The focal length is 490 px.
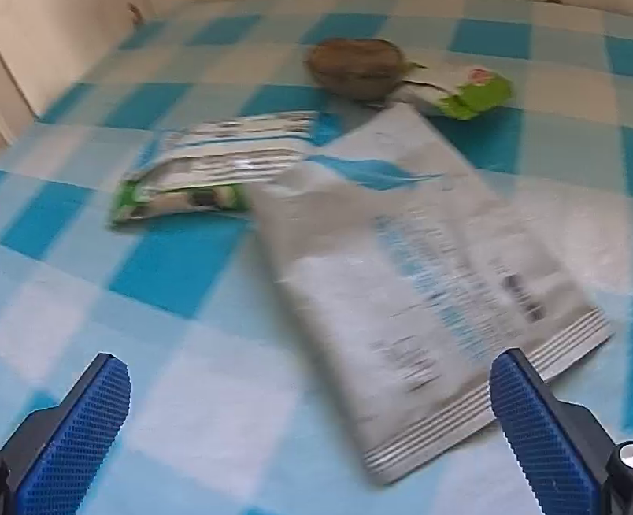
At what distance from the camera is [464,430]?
141mm

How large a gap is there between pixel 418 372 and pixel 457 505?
45mm

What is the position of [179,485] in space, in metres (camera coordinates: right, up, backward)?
(-0.047, -0.080, -0.151)

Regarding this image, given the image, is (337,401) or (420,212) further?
(420,212)

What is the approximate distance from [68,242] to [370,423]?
0.19 metres

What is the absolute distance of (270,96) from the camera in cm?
29.4

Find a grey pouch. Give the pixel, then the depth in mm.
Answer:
[412, 256], 175 mm

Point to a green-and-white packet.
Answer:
(216,170)

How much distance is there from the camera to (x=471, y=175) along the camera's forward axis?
0.19m

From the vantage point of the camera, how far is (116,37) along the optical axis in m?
0.55

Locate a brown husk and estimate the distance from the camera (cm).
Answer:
[355,68], 24.9 cm

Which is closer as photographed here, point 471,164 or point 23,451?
point 23,451

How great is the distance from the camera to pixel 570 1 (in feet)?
1.03

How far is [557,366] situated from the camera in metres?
0.15

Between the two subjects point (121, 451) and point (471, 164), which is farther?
point (471, 164)

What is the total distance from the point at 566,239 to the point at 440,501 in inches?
4.61

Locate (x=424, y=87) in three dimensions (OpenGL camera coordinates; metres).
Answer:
(0.056, 0.087, -0.234)

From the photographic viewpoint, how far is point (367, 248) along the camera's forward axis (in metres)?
0.18

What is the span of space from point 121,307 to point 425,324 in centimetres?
13.3

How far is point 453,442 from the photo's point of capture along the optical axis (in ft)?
0.46
